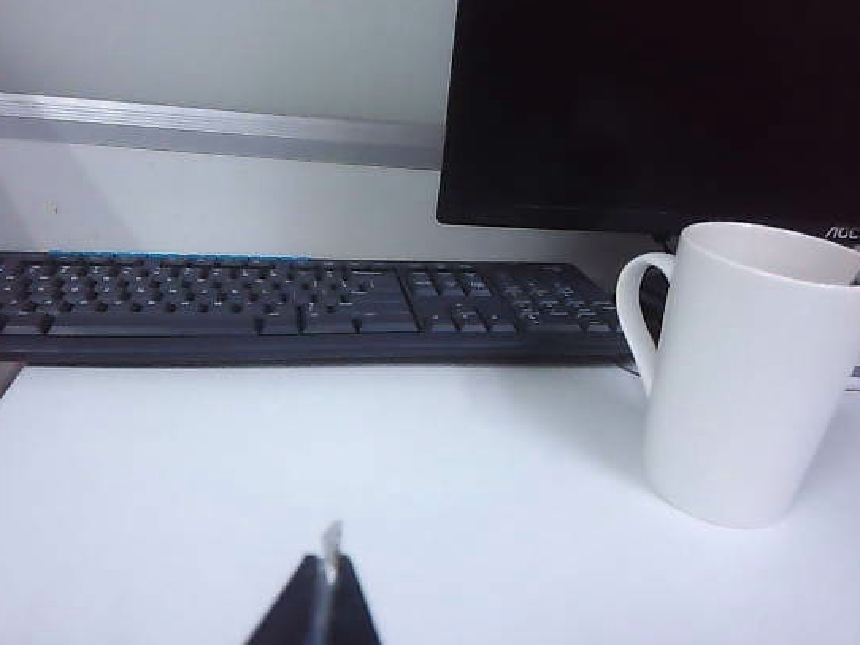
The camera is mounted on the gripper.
Tell me the width of the cup in the real world. No need to be exact. Write numbers in words. ten centimetres
Which sits in front relative to the camera, the cup or the black keyboard? the cup
